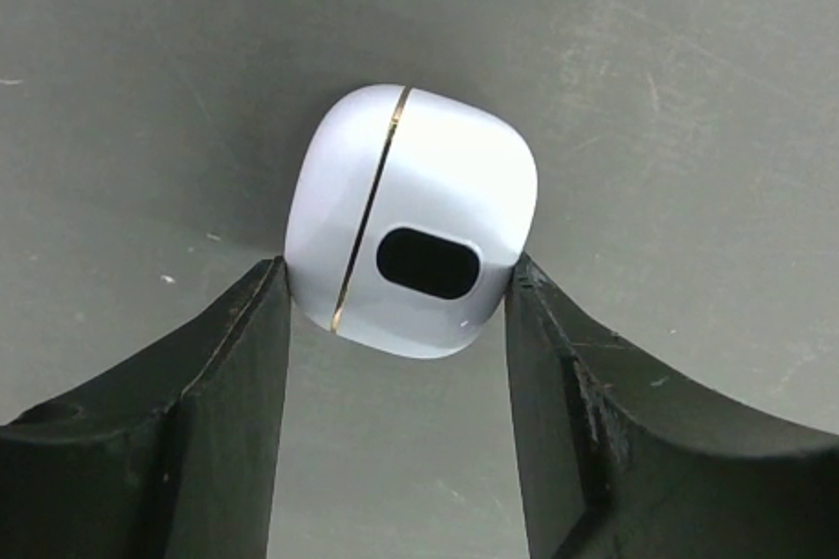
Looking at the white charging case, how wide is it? 4.4 cm
